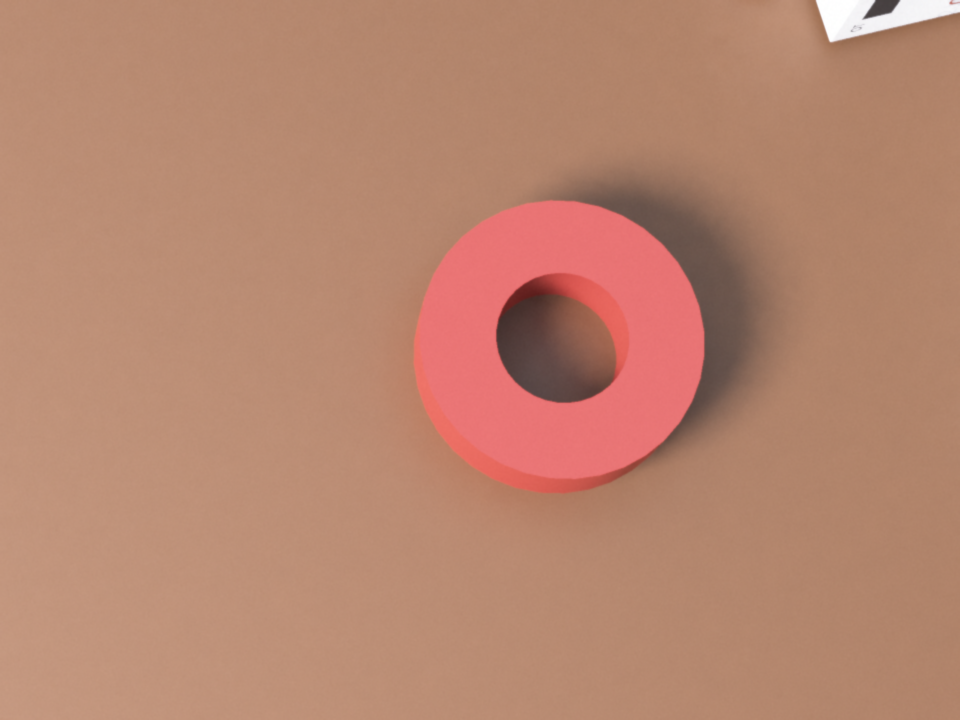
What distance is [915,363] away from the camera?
1.735 ft

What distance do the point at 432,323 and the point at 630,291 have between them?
0.159ft

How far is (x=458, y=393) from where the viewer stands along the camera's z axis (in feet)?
1.626

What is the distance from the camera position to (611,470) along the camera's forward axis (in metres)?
0.495

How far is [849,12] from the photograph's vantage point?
526mm

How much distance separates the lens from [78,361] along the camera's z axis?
508 mm

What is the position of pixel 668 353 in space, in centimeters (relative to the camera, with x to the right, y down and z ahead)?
(4.5, -0.2, 50.3)

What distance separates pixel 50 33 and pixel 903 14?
21.6cm

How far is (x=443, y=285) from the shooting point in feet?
1.646

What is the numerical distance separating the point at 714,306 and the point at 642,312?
0.030 metres

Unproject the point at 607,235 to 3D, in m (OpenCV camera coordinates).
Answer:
(0.031, -0.030, 0.509)

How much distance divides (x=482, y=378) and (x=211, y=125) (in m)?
0.096

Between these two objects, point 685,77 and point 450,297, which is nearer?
point 450,297

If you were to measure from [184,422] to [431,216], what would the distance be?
8.0 centimetres

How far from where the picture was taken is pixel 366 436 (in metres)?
0.510

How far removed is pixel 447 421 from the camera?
496 millimetres

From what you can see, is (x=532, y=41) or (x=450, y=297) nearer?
(x=450, y=297)

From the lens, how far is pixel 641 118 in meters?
0.537

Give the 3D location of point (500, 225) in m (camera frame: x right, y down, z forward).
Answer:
(0.005, -0.032, 0.507)

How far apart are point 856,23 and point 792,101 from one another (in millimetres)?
25
